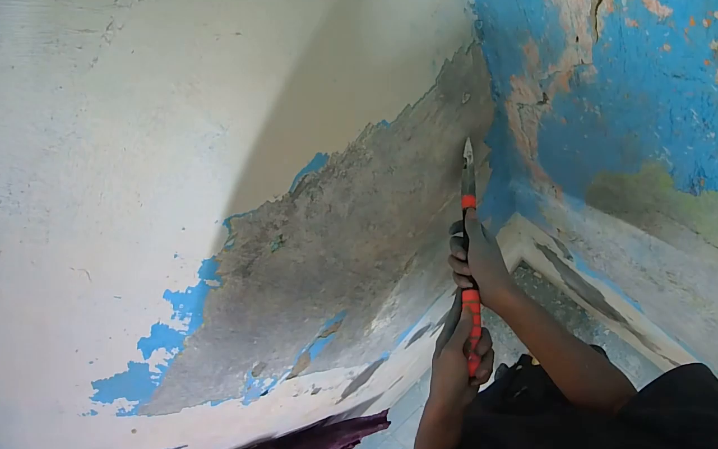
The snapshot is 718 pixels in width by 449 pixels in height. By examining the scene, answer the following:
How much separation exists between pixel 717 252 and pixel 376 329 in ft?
2.142

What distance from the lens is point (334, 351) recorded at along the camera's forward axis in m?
0.646

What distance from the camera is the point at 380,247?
0.502m

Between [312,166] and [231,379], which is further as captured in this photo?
[231,379]

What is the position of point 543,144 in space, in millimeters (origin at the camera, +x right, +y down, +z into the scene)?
(267, -118, 445)

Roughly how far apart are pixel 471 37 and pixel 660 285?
1.880 ft

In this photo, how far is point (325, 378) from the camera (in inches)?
27.74

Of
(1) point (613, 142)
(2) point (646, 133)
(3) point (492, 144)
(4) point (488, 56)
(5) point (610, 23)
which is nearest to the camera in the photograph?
(5) point (610, 23)

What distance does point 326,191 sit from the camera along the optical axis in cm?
34.3

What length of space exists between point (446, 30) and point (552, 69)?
4.55 inches

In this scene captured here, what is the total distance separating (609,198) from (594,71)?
0.837ft

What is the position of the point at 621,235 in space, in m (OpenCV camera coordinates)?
(0.440, 0.025, 0.463)

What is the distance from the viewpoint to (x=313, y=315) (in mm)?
491

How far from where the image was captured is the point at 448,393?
0.367 metres

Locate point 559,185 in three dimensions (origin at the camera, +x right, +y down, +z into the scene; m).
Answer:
(0.339, -0.066, 0.517)

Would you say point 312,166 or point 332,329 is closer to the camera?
point 312,166

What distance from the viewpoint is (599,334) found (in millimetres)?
1470

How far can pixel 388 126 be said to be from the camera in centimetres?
34.2

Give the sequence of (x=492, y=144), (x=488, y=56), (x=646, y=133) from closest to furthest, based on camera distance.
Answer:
(x=646, y=133) < (x=488, y=56) < (x=492, y=144)

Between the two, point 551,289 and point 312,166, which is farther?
point 551,289

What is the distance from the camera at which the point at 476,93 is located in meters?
0.405

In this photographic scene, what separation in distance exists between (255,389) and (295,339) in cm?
12.5

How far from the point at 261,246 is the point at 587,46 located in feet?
1.140
